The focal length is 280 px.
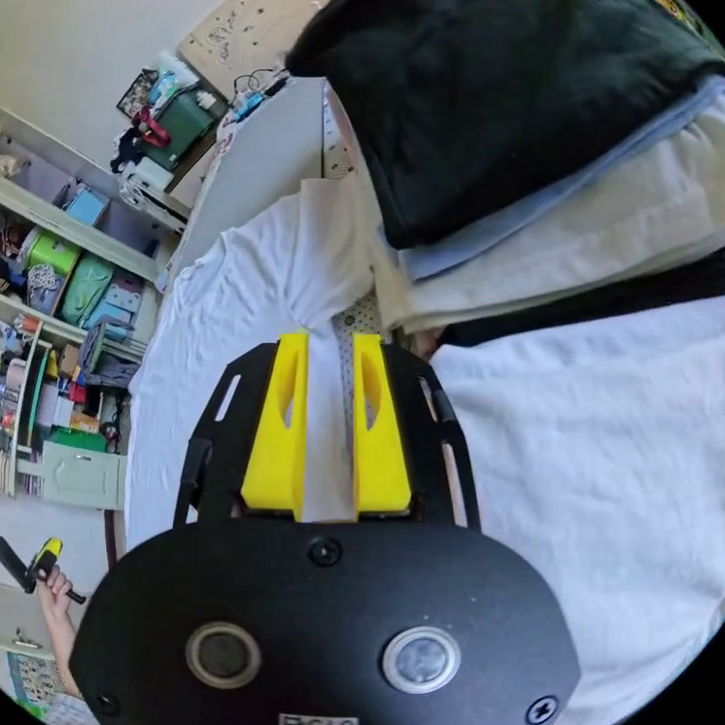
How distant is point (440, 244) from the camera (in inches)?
9.91

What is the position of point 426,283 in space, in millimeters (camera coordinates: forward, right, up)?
(265, 63, 77)

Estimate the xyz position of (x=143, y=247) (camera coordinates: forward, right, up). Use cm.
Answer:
(291.4, -302.0, 158.4)

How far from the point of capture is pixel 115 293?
2.414 metres

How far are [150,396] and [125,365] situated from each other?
2288mm

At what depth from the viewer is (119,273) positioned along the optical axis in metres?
2.469

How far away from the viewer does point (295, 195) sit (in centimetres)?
50.9

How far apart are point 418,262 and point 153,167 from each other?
303.0 cm

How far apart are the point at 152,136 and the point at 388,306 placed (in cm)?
291.4

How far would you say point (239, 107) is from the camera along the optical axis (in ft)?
4.573

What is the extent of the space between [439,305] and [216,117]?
9.534 feet

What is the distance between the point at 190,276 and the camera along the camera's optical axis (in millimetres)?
715

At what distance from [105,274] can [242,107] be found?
241.0 cm

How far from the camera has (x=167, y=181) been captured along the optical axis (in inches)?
75.19

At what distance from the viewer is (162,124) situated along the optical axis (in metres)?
1.464

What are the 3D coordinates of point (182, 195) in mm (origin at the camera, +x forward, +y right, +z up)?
(1924, -1618, 1516)

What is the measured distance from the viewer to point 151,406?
2.041 feet
